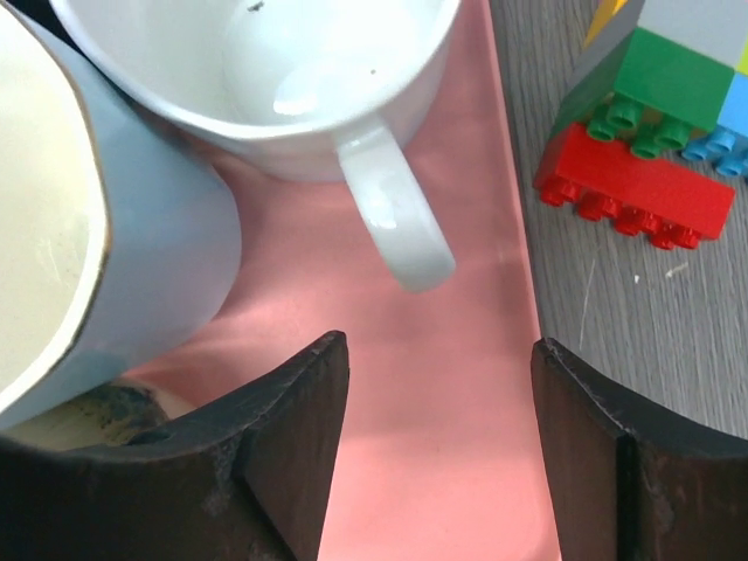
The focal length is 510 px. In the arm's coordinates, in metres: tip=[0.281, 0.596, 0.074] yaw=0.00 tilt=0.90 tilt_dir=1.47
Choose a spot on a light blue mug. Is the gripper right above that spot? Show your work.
Light blue mug: at (102, 233)
Going straight down, the gripper lands at: (424, 334)
Error right in the picture ≈ -0.061 m
Error up in the picture ≈ 0.026 m
Picture right, in the arm's axes = (cos(yaw), sin(yaw)) = (cos(0.00), sin(0.00)) = (1.000, 0.000)
Picture up, in the arm's axes = (-sin(yaw), cos(yaw)) = (0.000, 1.000)
Move = error right * picture right + error up * picture up = -0.061 * (1.000, 0.000) + 0.026 * (0.000, 1.000) = (-0.061, 0.026) m
Target = tip + move = (0.281, 0.596) + (-0.061, 0.026) = (0.220, 0.622) m
Length of the move = sqrt((-0.061)^2 + 0.026^2) = 0.066 m
Lined up (within 0.02 m)? 0.066 >= 0.02, so no
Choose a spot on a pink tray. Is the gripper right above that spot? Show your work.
Pink tray: at (438, 490)
Going straight down, the gripper lands at: (424, 334)
Error right in the picture ≈ 0.007 m
Error up in the picture ≈ -0.062 m
Picture right, in the arm's axes = (cos(yaw), sin(yaw)) = (cos(0.00), sin(0.00)) = (1.000, 0.000)
Picture up, in the arm's axes = (-sin(yaw), cos(yaw)) = (0.000, 1.000)
Move = error right * picture right + error up * picture up = 0.007 * (1.000, 0.000) + (-0.062) * (0.000, 1.000) = (0.007, -0.062) m
Target = tip + move = (0.281, 0.596) + (0.007, -0.062) = (0.288, 0.534) m
Length of the move = sqrt(0.007^2 + (-0.062)^2) = 0.062 m
Lined up (within 0.02 m)? 0.062 >= 0.02, so no
